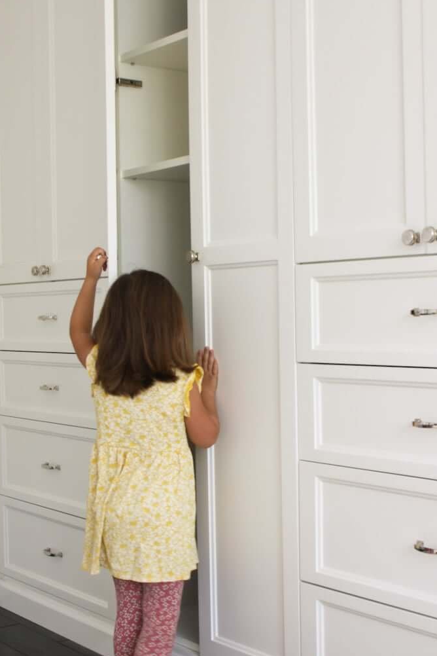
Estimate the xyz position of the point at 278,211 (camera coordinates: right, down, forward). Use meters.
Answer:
(0.13, -0.26, 2.26)

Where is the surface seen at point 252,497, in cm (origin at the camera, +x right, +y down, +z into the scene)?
(8, 40, 236)

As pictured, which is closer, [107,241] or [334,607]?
[334,607]

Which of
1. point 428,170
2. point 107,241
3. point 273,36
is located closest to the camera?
point 428,170

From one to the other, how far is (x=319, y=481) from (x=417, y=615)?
1.20 feet

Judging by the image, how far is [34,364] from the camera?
10.5 feet

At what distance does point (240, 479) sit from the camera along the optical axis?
239 cm

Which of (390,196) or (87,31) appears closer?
(390,196)

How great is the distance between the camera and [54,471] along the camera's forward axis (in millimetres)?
3127

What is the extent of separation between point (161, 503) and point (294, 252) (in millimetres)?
642

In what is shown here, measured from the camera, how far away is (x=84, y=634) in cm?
296

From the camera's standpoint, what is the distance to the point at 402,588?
6.48 feet

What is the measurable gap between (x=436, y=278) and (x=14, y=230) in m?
1.80

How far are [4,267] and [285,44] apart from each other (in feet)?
4.90

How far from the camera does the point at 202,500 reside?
2492mm

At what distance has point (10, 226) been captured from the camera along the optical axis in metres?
3.34

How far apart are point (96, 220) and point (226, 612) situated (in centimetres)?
114

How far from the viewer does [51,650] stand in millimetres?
2939

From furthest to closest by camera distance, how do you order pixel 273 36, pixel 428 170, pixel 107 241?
pixel 107 241, pixel 273 36, pixel 428 170

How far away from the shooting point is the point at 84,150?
2.91 m

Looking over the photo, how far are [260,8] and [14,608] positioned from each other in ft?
6.92

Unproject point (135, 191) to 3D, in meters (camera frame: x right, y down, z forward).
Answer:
(-0.23, -0.38, 2.81)

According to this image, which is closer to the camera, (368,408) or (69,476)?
(368,408)
